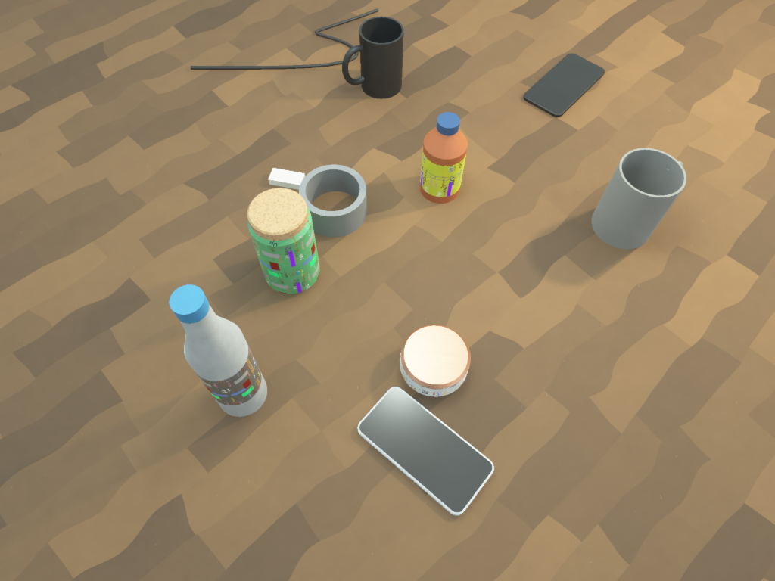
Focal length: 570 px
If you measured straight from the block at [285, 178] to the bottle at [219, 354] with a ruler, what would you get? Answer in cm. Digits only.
38.1
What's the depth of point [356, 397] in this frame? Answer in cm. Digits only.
69.2
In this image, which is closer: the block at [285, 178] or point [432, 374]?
point [432, 374]
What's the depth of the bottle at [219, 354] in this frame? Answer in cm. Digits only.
54.9
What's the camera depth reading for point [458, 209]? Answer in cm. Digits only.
84.1
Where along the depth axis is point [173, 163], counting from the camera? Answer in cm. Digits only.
88.2
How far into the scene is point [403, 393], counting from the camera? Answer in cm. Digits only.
68.7
